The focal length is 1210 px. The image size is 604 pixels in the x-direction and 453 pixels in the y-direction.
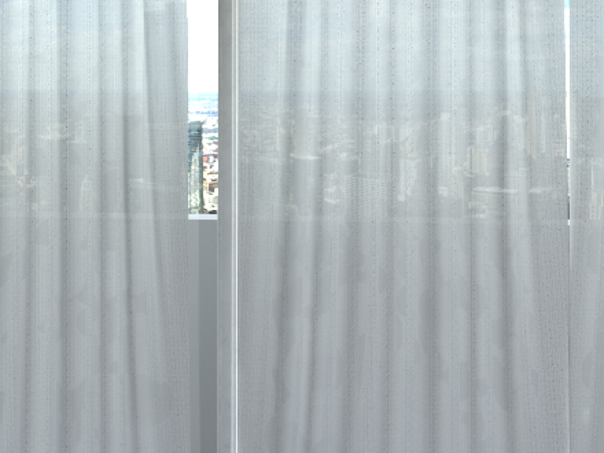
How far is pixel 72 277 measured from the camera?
4336mm

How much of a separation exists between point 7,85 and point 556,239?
199cm

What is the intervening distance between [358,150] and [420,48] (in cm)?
40

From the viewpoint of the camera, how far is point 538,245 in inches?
164

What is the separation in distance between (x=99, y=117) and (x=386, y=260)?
113 centimetres

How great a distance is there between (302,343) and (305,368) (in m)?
0.08

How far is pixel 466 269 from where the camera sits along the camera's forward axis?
13.8 ft

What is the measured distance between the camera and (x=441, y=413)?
13.9 ft

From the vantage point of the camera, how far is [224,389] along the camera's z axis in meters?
4.43

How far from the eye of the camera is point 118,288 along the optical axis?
4385mm

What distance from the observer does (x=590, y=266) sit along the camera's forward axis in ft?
13.7

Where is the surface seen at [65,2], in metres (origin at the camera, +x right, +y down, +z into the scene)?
(-0.85, -0.80, 4.24)

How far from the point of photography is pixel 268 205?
4275 mm

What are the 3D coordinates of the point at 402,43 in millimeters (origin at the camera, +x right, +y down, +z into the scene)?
(346, -631, 4181)

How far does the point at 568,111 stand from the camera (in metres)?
4.35

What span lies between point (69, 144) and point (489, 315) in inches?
62.0

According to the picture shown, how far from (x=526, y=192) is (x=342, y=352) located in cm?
82

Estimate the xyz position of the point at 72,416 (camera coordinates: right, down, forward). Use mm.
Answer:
(-828, 683, 4382)
